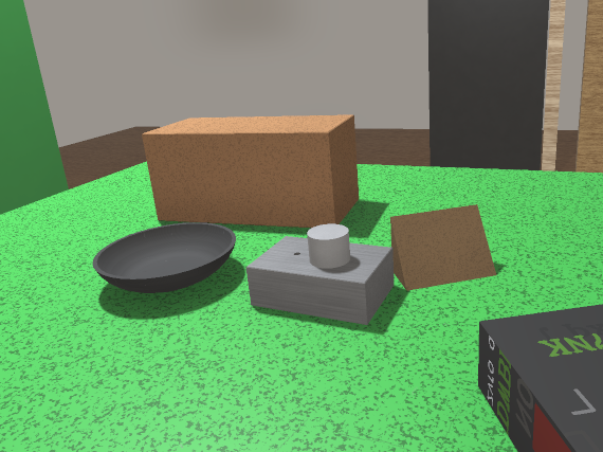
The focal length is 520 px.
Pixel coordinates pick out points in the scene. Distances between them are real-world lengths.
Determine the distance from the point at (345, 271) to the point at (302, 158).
Roughly 0.16 m
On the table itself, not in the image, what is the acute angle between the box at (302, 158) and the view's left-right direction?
Roughly 21 deg
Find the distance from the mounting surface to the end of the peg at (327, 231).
Roughly 0.02 m
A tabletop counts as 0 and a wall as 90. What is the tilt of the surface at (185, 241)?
Roughly 44 deg
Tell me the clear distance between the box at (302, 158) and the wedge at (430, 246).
Roughly 0.10 m
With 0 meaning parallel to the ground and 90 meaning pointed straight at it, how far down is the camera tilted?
Roughly 21 deg
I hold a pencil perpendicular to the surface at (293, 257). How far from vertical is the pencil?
Roughly 1 deg
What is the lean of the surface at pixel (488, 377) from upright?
Roughly 0 deg
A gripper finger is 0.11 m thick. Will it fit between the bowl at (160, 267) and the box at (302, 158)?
No
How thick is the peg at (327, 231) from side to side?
Roughly 0.03 m
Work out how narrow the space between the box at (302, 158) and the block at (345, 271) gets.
Roughly 0.08 m
